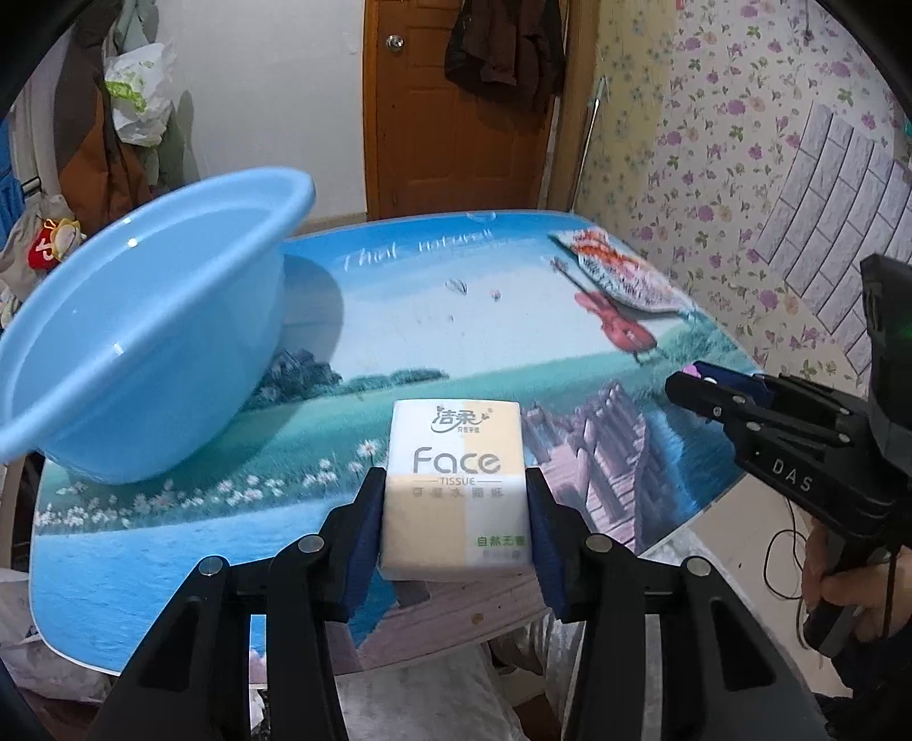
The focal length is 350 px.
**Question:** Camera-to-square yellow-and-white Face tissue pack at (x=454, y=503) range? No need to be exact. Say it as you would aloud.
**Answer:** four inches

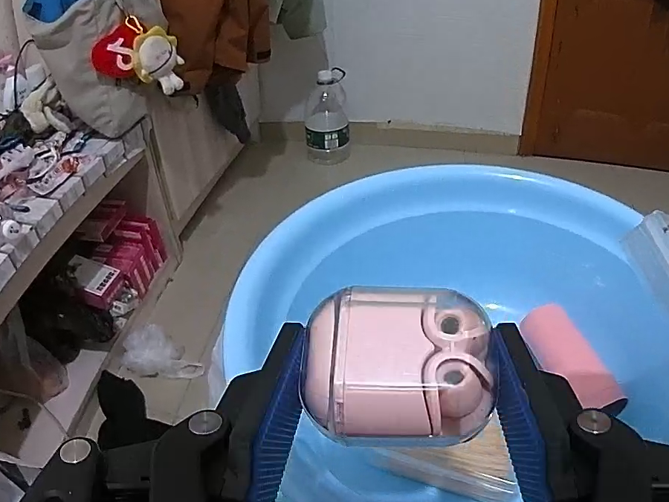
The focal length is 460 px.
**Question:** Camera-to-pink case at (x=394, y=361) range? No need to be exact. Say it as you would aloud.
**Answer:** four inches

